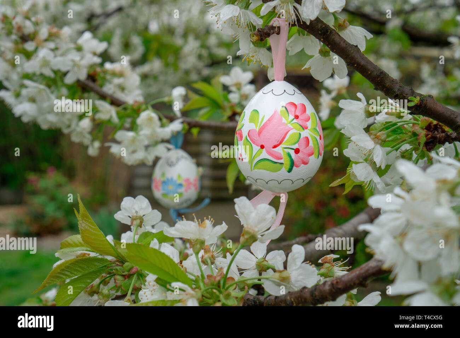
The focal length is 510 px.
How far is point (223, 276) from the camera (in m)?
0.24
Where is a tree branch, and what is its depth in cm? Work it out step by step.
Location: (170, 118)
Edge pixels: (79, 83), (235, 129)
Span in the image = sqrt((235 - 79)**2 + (129 - 83)**2) = 163 px
Physical span ~ 15.5 cm
Distance from the camera = focal length * physical span / span in the image = 510 * 15.5 / 163 = 48.5 cm
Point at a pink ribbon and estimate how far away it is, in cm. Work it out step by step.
Location: (280, 48)
Edge pixels: (278, 80), (280, 18)
Span in the image = sqrt((280 - 278)**2 + (80 - 18)**2) = 62 px
Physical span ~ 3.5 cm
Distance from the camera = focal length * physical span / span in the image = 510 * 3.5 / 62 = 28.8 cm
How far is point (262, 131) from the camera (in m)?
0.28
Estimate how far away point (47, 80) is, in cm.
47.6
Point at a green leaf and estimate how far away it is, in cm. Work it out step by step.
Location: (72, 269)
Edge pixels: (33, 292), (104, 258)
Span in the image = sqrt((104 - 33)**2 + (292 - 258)**2) = 79 px
Physical span ~ 4.1 cm
Distance from the camera = focal length * physical span / span in the image = 510 * 4.1 / 79 = 26.5 cm
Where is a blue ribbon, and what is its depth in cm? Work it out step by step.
Location: (187, 210)
Edge pixels: (170, 216), (210, 201)
Span in the image = sqrt((210 - 170)**2 + (216 - 201)**2) = 43 px
Physical span ~ 4.4 cm
Distance from the camera = focal length * physical span / span in the image = 510 * 4.4 / 43 = 52.2 cm
